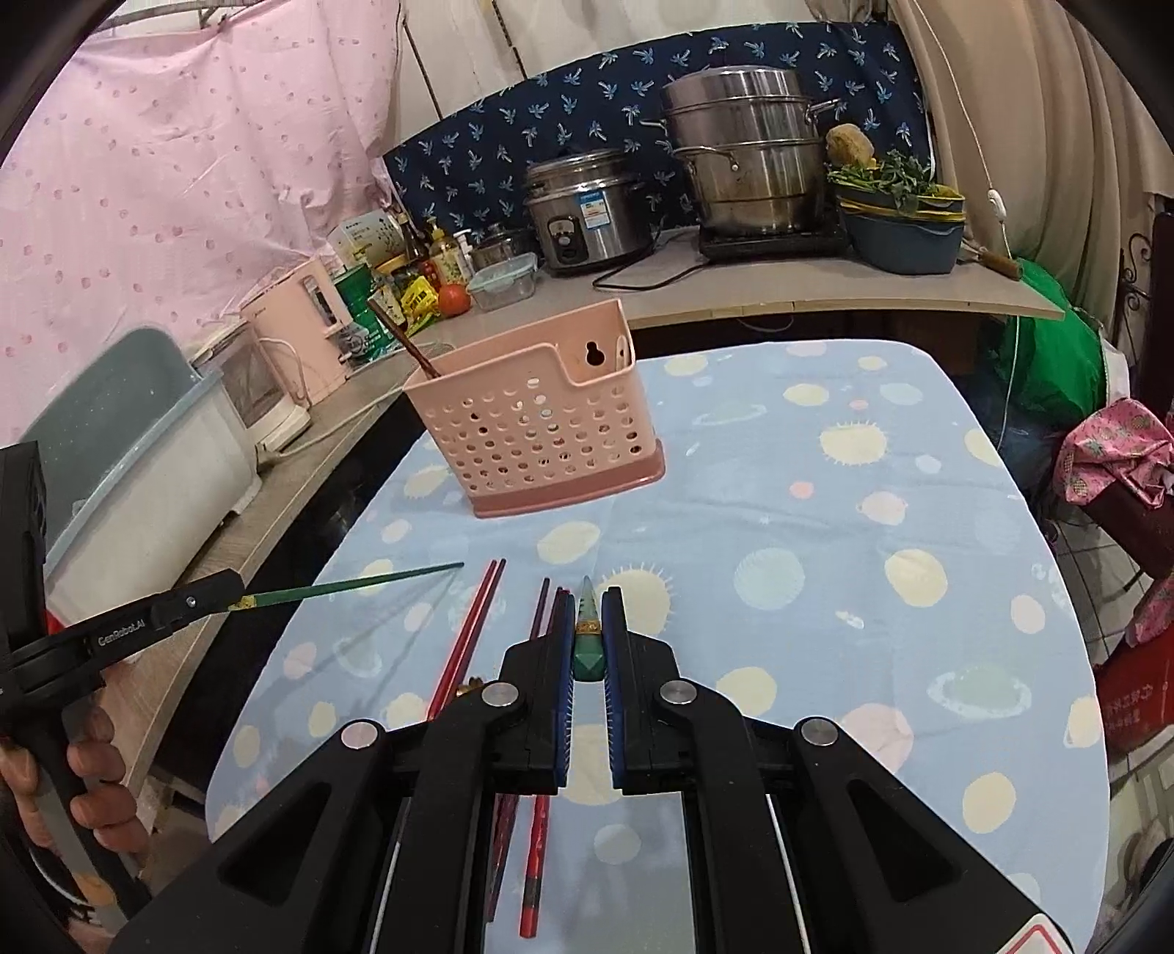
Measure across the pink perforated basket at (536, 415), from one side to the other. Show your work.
Actual size ≈ 15.7 cm
Edge pixels: (508, 332), (560, 505)
Size in pixels = √((560 − 508)² + (505 − 332)²) = 181 px
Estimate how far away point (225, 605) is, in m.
0.174
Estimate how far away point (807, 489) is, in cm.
32.0
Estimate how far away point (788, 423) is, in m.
0.385
